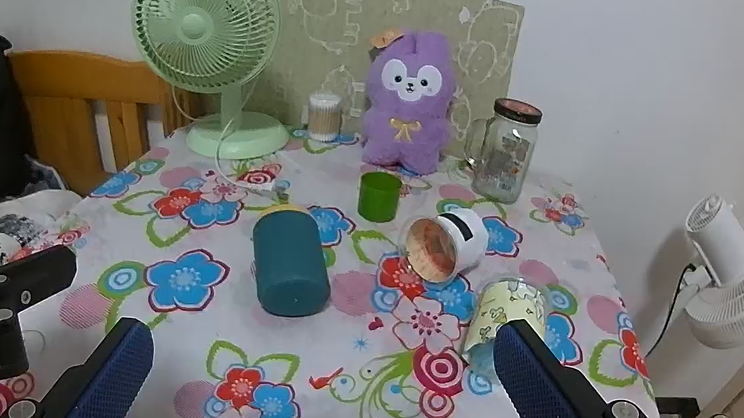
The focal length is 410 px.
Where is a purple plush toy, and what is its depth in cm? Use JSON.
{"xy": [412, 79], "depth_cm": 59.5}
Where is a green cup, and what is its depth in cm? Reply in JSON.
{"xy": [379, 187], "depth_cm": 53.2}
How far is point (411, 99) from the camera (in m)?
0.593
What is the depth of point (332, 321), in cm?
36.8
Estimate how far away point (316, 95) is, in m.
0.695
